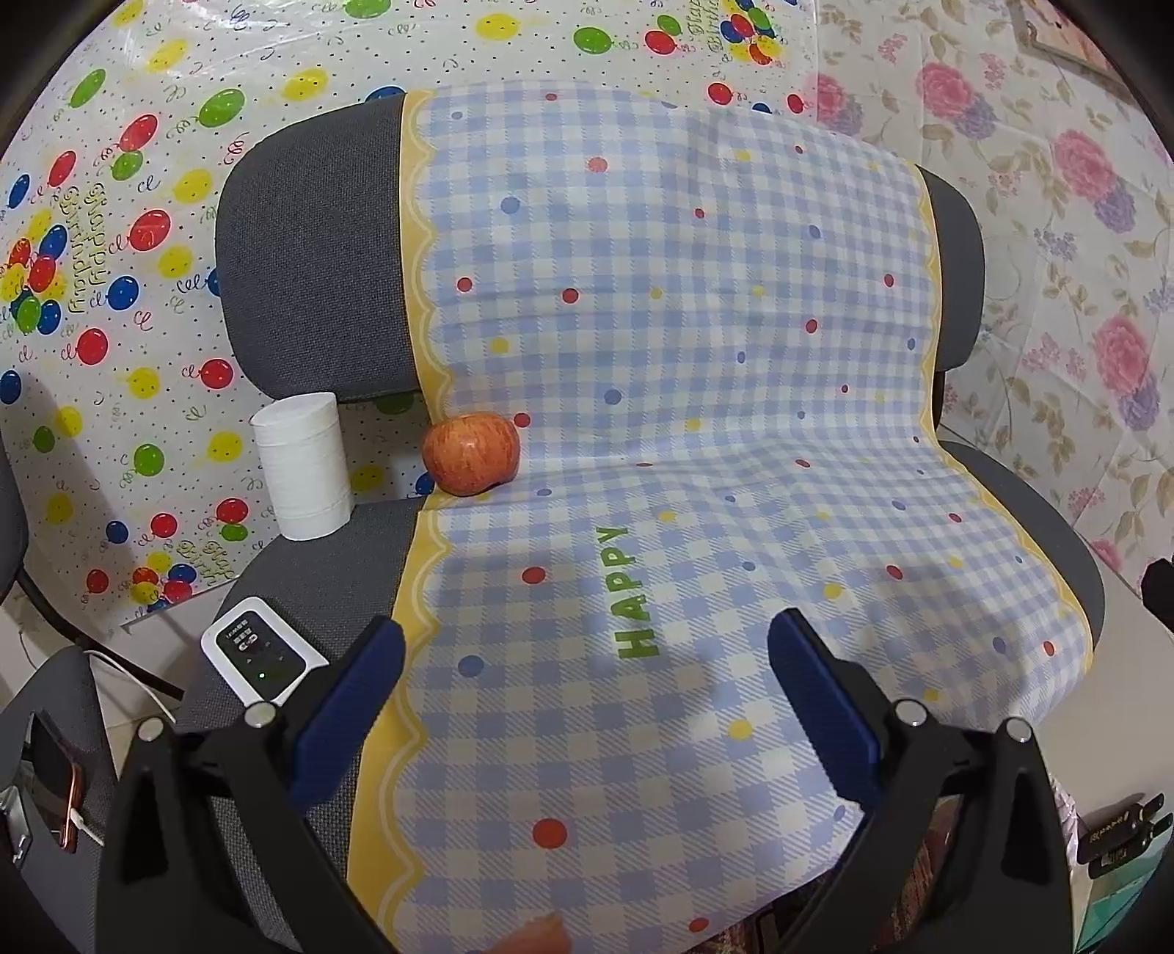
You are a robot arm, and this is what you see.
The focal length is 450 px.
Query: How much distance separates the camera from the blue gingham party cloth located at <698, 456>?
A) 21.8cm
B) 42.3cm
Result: B)
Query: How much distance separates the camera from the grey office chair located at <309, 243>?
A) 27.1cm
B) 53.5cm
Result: A)
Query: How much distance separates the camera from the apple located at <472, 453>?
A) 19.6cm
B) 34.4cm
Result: B)
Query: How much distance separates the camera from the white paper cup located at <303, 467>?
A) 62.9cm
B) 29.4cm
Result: B)
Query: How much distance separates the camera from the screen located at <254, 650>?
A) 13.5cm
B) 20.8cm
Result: B)
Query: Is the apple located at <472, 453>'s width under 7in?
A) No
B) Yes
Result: B)
